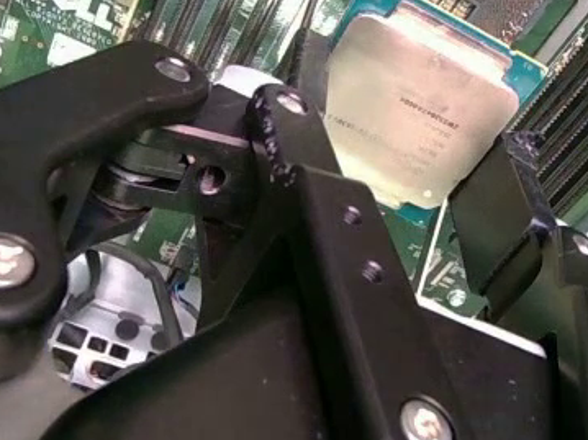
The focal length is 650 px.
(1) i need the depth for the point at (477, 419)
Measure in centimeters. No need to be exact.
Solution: I'd estimate 8 cm.
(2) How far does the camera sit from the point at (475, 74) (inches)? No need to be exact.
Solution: Approximately 5 in.
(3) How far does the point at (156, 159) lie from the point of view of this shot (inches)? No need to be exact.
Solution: 4 in.
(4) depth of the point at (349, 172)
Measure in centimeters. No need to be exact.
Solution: It's about 15 cm away.
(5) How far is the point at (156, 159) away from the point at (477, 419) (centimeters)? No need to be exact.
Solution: Approximately 6 cm.
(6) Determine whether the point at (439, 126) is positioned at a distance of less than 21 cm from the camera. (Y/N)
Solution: Y
